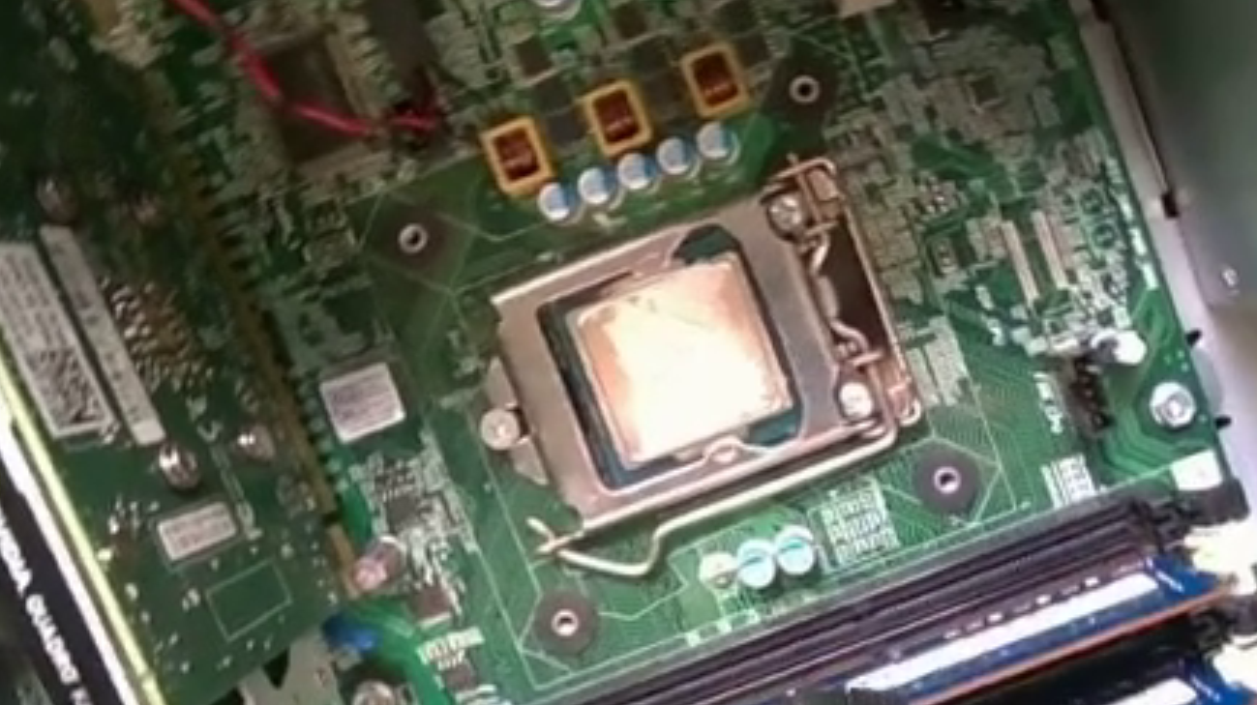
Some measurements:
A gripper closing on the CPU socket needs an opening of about 5.1 cm.
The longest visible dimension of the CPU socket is 7.3 cm.
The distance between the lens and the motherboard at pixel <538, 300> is 20.4 cm.
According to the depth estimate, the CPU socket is 20.5 cm from the camera.
